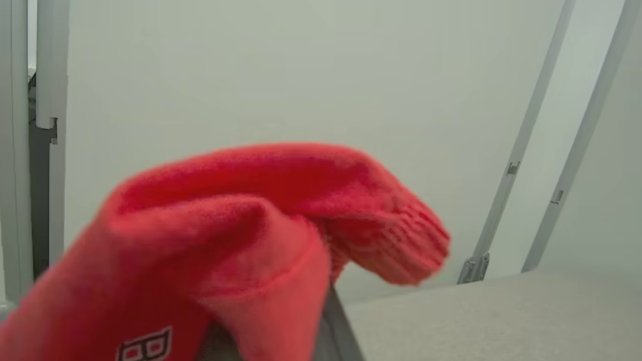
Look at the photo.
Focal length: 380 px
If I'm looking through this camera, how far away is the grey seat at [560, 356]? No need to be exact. In this image, the depth of the grey seat at [560, 356] is roughly 42 cm.
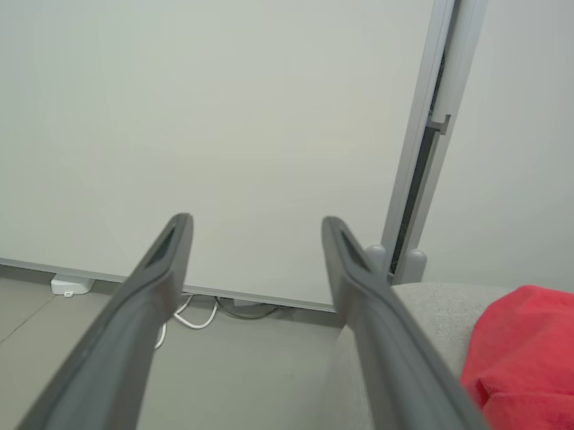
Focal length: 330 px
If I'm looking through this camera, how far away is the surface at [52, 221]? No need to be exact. In this image, the depth of the surface at [52, 221] is roughly 71 cm.
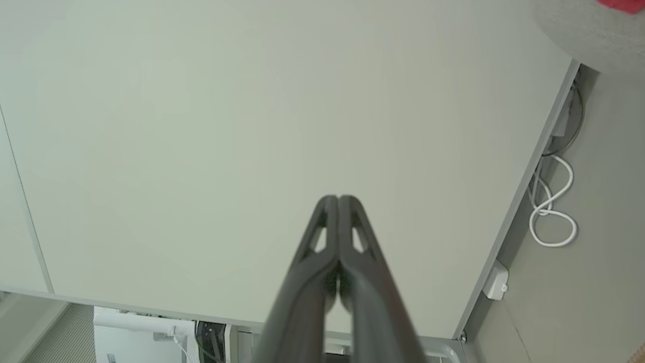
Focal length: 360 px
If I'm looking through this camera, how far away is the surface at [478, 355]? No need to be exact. In this image, the depth of the surface at [478, 355] is roughly 101 cm.
